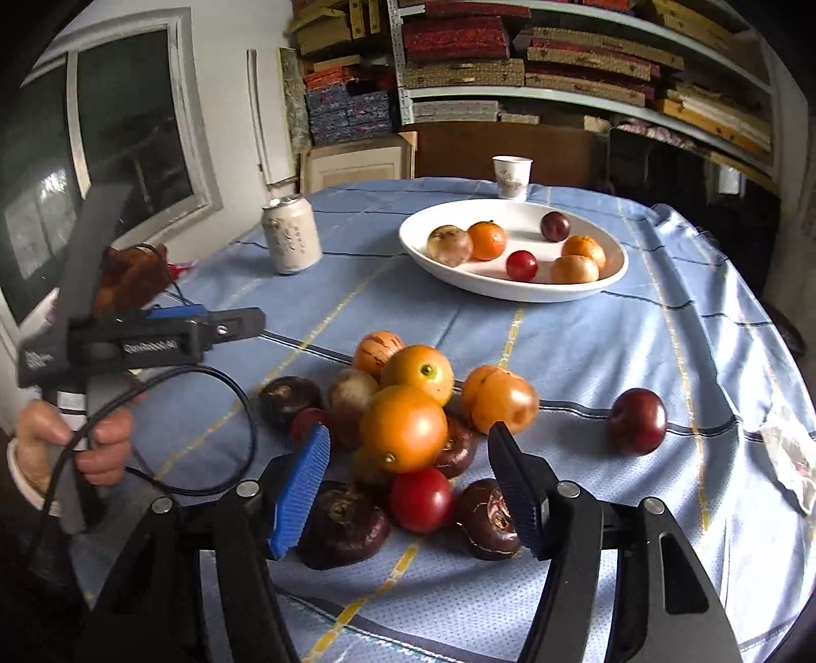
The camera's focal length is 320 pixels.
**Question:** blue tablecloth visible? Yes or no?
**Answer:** Yes.

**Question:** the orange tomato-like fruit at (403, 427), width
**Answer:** 0.04m.

